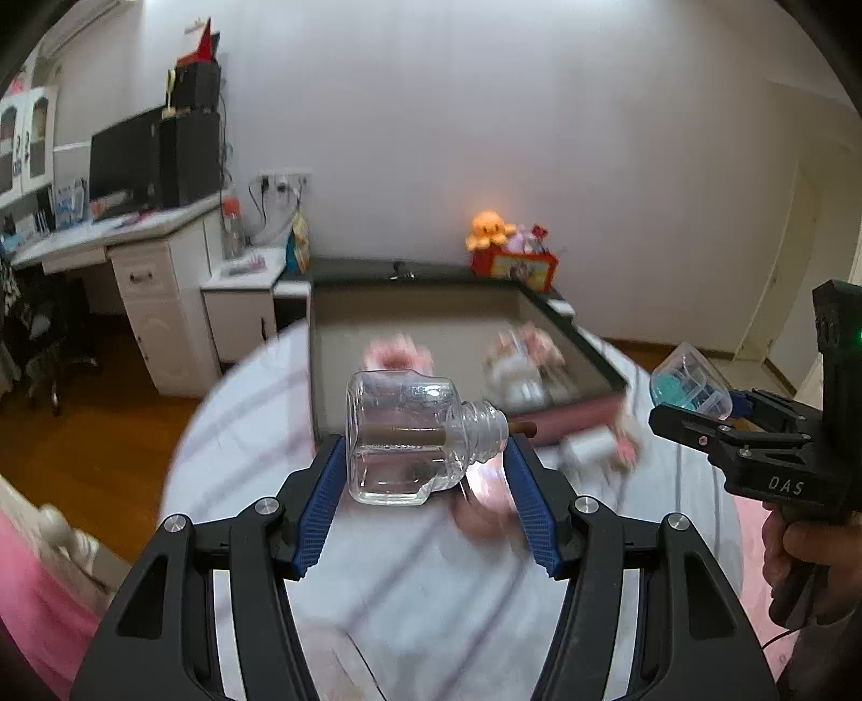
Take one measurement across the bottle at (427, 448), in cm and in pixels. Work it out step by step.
True size ≈ 4.8 cm
Endpoints: (427, 376), (427, 498)
Size in the image = 498 - 376 = 122 px
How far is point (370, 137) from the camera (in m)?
1.12
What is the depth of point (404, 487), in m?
0.11
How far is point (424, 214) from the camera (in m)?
1.34
